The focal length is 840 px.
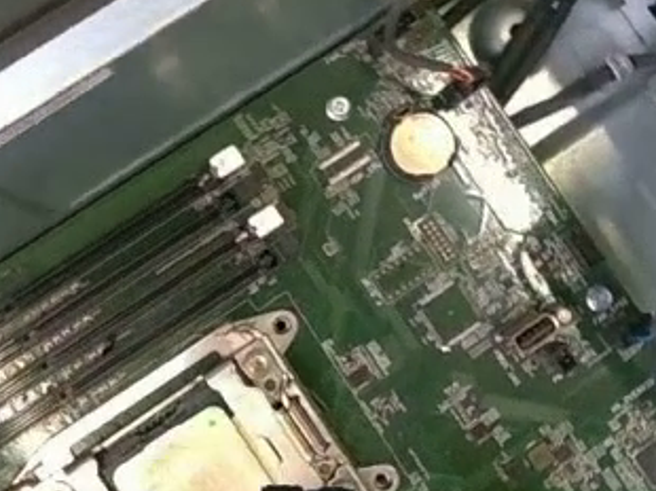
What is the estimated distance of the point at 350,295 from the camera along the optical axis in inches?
10.29

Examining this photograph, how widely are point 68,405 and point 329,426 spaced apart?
7.8 cm

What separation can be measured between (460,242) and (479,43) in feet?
0.231

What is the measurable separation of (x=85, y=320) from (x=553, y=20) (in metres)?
0.178

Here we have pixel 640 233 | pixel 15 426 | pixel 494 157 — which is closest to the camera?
pixel 15 426

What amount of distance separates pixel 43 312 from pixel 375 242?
0.103 metres

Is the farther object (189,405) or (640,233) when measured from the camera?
(640,233)

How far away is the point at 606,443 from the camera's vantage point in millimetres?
271

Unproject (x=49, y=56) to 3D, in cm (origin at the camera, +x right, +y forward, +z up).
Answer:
(-3.7, 10.7, 2.5)

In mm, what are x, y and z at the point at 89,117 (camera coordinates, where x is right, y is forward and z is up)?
(-49, 169, 26)

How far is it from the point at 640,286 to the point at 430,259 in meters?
0.075

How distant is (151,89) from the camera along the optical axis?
17.8 centimetres

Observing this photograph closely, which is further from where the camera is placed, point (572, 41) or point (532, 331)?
point (572, 41)

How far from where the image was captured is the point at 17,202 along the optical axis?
0.645ft

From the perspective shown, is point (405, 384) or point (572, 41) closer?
point (405, 384)

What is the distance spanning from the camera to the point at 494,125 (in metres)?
0.270

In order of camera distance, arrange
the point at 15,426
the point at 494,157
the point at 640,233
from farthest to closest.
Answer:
the point at 640,233 → the point at 494,157 → the point at 15,426

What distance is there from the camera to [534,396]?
0.268 metres

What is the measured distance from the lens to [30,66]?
106 mm

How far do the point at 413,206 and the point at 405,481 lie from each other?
0.084m

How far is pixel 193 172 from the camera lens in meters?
0.255

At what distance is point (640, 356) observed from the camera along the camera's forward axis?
0.896 ft

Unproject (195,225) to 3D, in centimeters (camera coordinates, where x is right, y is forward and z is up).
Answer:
(-4.0, 25.3, 0.6)
